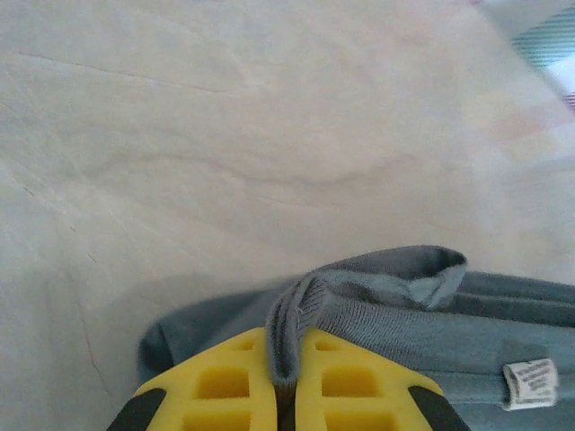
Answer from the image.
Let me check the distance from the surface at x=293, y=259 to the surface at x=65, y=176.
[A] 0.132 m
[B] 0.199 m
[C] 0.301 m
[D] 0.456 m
[A] 0.132 m

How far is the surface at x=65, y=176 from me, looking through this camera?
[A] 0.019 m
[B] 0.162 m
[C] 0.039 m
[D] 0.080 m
[B] 0.162 m

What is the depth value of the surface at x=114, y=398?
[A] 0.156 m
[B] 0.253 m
[A] 0.156 m

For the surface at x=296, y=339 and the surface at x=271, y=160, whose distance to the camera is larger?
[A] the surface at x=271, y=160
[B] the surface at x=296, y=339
[A] the surface at x=271, y=160

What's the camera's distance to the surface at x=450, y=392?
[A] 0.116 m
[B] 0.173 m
[A] 0.116 m

